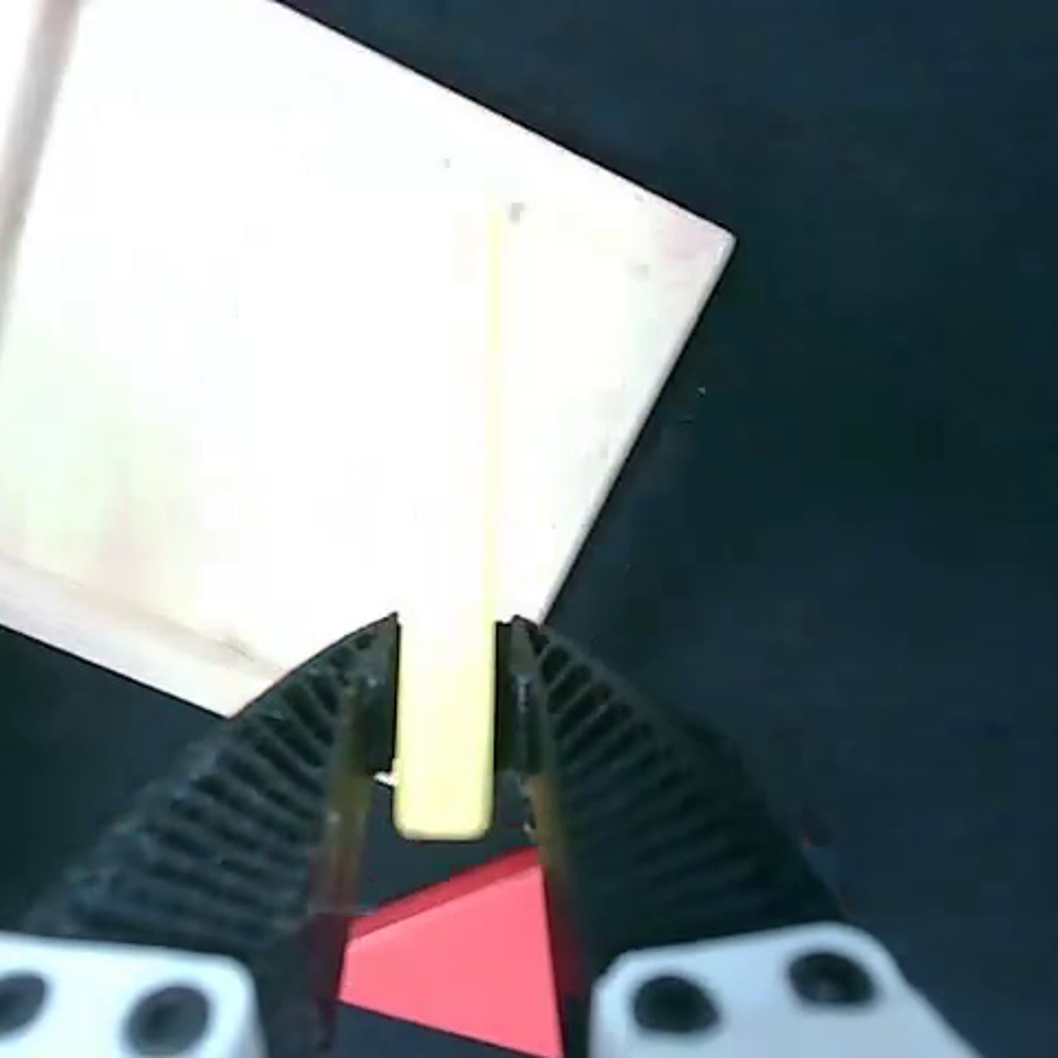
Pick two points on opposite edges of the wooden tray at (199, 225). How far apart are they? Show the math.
Real span ≈ 12.1 cm
Edges: (123, 671), (377, 56)
Span in the image = sqrt((377 - 123)^2 + (671 - 56)^2) = 665 px
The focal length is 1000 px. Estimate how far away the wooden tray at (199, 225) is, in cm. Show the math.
Distance = focal length * real span / span in the image = 1000 * 12.1 / 665 = 18.2 cm
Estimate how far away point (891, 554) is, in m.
0.187
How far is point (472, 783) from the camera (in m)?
0.120
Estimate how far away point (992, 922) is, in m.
0.214
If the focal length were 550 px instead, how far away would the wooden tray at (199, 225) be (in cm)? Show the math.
Distance = focal length * real span / span in the image = 550 * 12.1 / 665 = 10.0 cm
